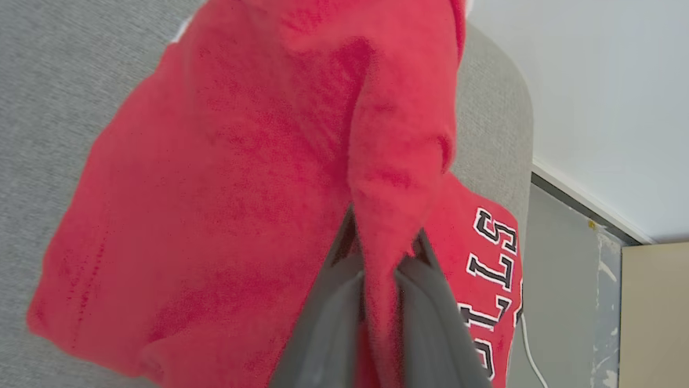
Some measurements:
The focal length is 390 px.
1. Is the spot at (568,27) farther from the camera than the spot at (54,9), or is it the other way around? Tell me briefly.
It would be the spot at (568,27).
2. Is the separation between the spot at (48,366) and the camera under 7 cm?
no
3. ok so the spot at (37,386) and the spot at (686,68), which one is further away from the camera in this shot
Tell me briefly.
The spot at (686,68) is the more distant one.
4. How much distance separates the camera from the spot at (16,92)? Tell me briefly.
The camera is 19.0 cm from the spot at (16,92).
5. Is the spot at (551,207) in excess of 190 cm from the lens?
no
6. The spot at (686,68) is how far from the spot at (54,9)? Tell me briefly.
I'd say 64.7 cm.
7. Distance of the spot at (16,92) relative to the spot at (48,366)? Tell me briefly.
Close to 12.4 cm.
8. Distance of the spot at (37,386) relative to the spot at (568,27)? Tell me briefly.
Somewhere around 59.6 cm.
